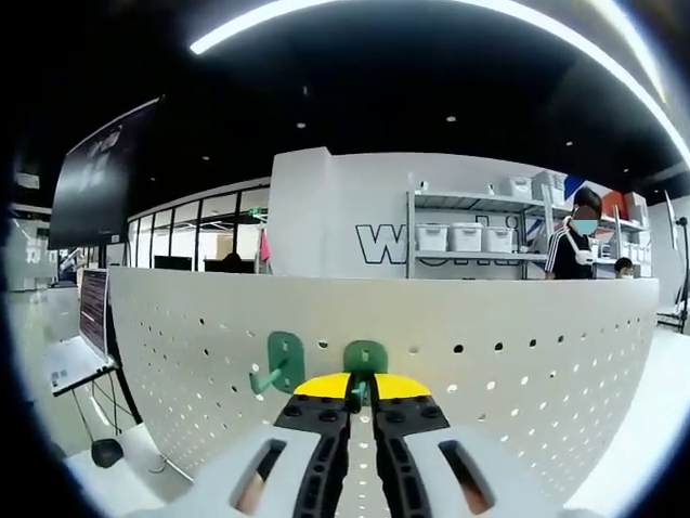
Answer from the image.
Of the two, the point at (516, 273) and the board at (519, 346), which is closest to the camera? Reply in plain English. Of the board at (519, 346) and the point at (516, 273), the one nearer the lens is the board at (519, 346).
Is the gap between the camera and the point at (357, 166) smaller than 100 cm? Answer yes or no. no
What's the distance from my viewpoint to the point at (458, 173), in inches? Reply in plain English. In this image, the depth of the point at (458, 173) is roughly 94.7 in.
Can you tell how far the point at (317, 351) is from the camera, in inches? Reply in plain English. Looking through the camera, the point at (317, 351) is about 5.0 in away.
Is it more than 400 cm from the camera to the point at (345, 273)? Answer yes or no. no
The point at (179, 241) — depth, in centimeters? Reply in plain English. The point at (179, 241) is at a depth of 389.5 cm.
